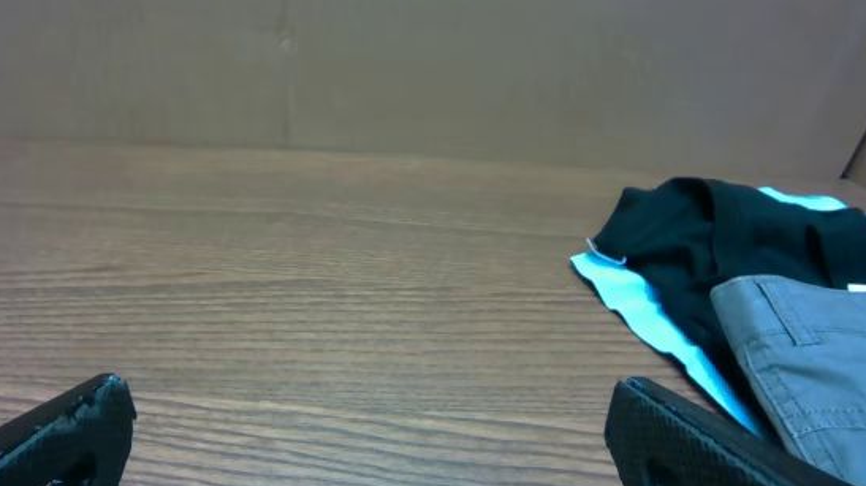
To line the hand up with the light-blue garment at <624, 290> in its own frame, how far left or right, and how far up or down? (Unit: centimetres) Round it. It's 19 centimetres right and 14 centimetres down in the gripper's frame.
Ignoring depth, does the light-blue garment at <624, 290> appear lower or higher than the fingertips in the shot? In the shot, the light-blue garment at <624, 290> appears higher than the fingertips.
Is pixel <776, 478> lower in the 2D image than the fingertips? Yes.
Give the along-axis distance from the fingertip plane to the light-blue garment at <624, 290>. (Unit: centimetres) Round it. 26 centimetres more.
